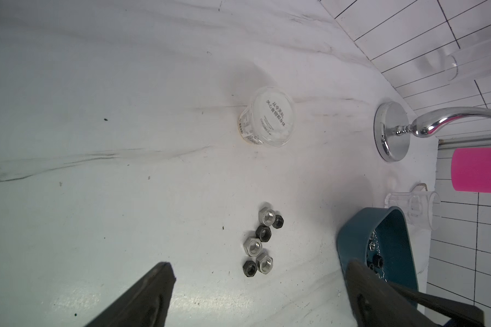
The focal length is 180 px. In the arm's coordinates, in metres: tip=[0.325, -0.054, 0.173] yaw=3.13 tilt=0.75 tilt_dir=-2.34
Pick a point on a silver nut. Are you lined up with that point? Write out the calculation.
Silver nut: pixel (253, 247)
Where the gripper would land, going straight down: (186, 213)
Error right in the image ≈ 0.095 m
Error up in the image ≈ -0.056 m
Image right, in the arm's axes = (cos(yaw), sin(yaw)) = (cos(3.13), sin(3.13)) = (-1.000, 0.012)
Image up, in the arm's axes = (-sin(yaw), cos(yaw)) = (-0.012, -1.000)
Move = error right · image right + error up · image up = 0.095 · (-1.000, 0.012) + (-0.056) · (-0.012, -1.000) = (-0.094, 0.057) m
New position = tip + move = (0.325, -0.054) + (-0.094, 0.057) = (0.231, 0.003) m
Distance to move = √((-0.094)² + 0.057²) = 0.110 m
Lined up (within 0.02 m)? 0.110 ≥ 0.02, so no
